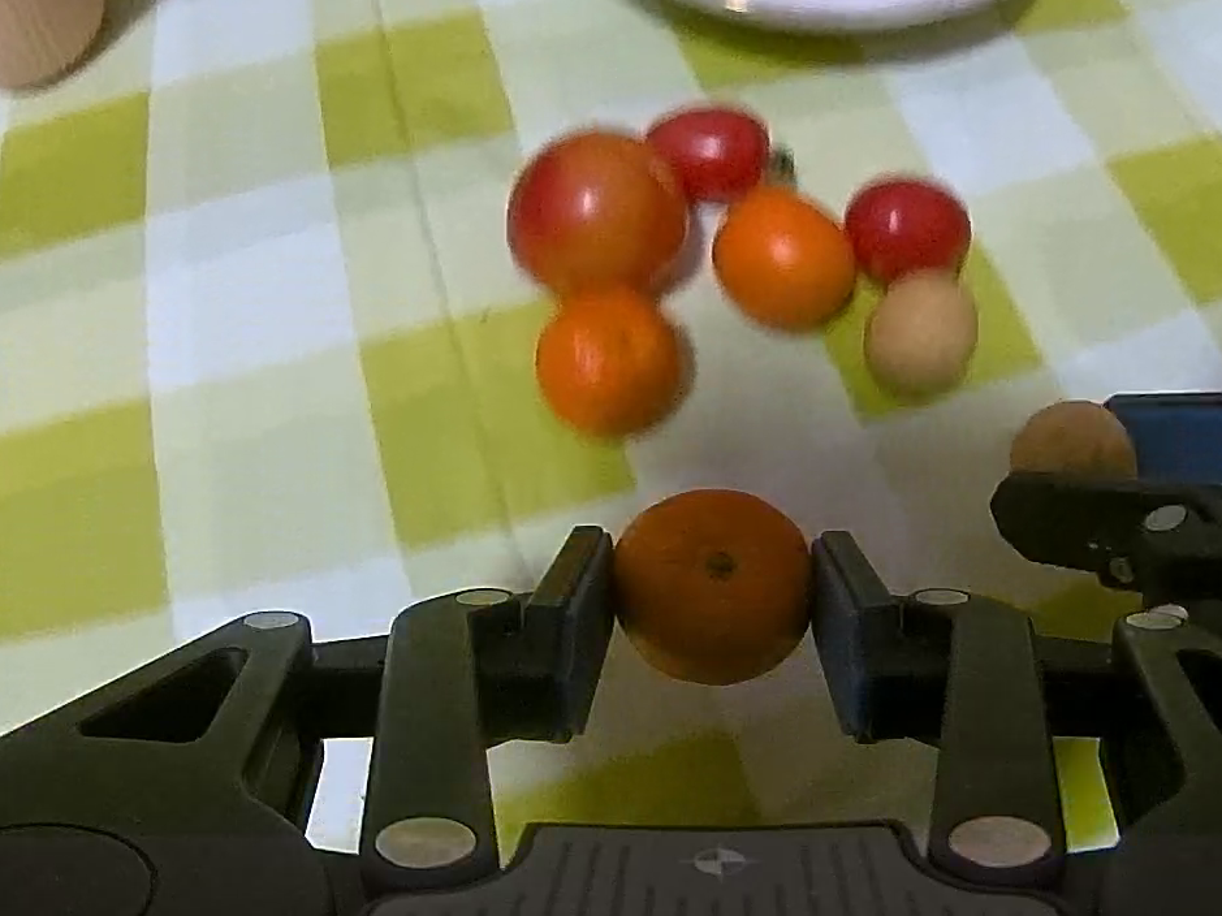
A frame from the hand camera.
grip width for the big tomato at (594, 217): 4.2 cm.
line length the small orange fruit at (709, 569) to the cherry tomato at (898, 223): 12.2 cm.
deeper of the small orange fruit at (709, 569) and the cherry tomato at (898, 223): The cherry tomato.
